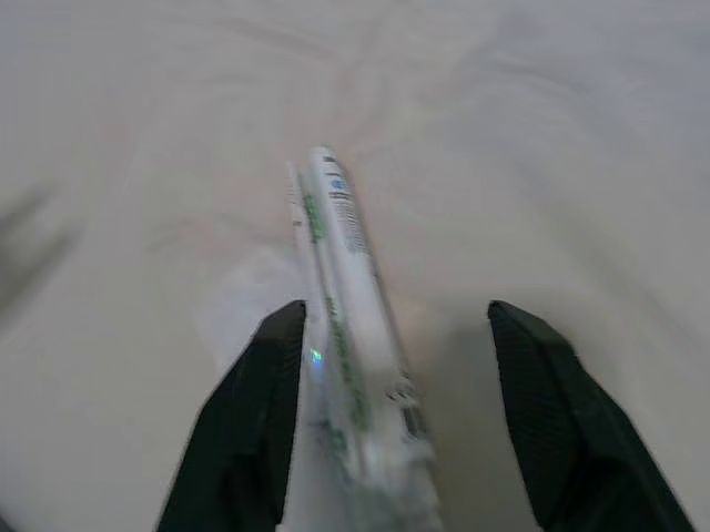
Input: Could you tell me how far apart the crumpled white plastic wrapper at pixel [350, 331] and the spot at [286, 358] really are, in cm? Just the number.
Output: 6.4
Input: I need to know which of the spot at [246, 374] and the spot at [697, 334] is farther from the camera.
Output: spot at [697, 334]
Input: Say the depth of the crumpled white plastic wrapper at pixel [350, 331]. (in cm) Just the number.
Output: 14.9
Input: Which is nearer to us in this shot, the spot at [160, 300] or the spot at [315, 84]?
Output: spot at [160, 300]
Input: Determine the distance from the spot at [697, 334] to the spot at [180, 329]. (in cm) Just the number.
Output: 17.6
